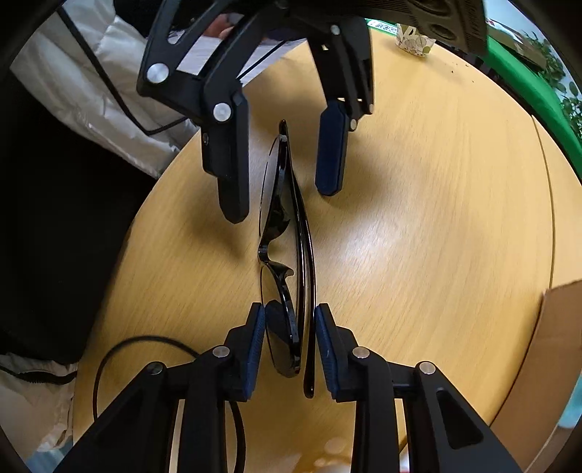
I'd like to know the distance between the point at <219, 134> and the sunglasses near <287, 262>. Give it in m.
0.093

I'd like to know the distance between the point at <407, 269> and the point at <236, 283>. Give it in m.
0.118

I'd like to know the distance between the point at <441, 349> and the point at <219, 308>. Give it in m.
0.164

